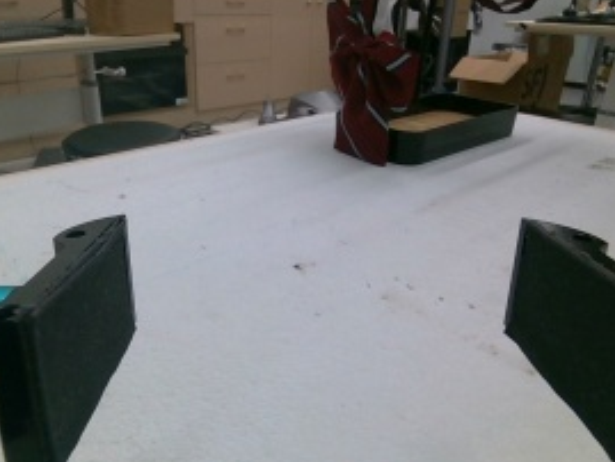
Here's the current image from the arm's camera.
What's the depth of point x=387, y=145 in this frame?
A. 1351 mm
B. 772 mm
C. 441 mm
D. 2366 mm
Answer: C
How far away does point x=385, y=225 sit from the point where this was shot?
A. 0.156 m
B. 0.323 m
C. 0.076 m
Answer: B
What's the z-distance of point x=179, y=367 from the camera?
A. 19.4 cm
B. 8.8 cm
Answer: A
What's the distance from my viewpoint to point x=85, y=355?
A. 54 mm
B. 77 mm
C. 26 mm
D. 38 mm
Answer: B
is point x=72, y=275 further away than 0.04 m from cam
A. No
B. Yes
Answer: B
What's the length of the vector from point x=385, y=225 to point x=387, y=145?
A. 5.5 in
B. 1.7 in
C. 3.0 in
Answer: A
